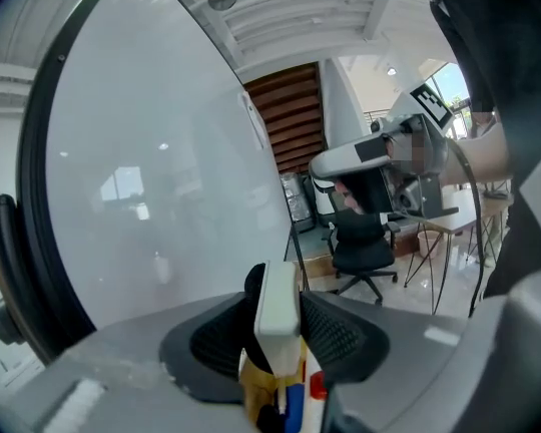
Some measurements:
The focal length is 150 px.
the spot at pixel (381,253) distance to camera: 102.5 cm
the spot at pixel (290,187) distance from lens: 272.9 cm
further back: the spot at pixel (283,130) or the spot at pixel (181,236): the spot at pixel (283,130)
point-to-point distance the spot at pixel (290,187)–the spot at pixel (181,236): 266.8 cm
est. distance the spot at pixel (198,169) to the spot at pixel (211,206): 6.2 cm
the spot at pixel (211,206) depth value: 23.4 cm
